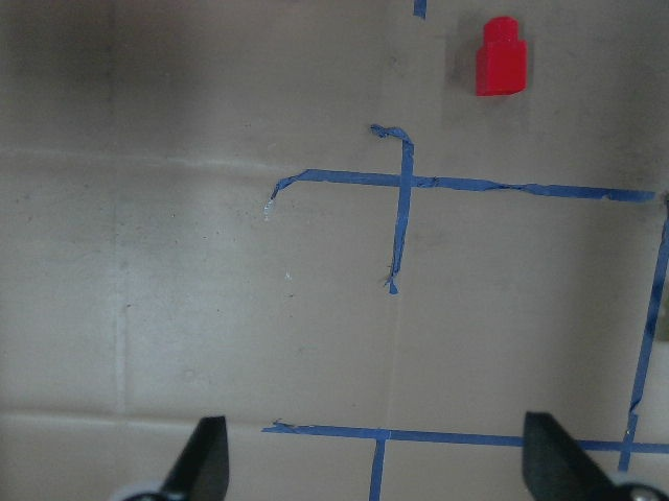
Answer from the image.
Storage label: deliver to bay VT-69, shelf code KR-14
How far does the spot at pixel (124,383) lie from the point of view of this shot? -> Approximately 46.0 cm.
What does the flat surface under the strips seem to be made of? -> It looks like cardboard.
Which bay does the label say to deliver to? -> The label says to deliver to bay VT-69.
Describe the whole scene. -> A flat brownish surface is marked with strips of blue tape, some of which cross each other. A small red block sits near the top, toward the right. Dark gripper fingers show at the bottom edge.
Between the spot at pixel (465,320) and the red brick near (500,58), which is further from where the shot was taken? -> The spot at pixel (465,320).
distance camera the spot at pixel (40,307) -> Approximately 44.6 cm.
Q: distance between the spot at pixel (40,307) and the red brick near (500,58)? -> Approximately 45.4 cm.
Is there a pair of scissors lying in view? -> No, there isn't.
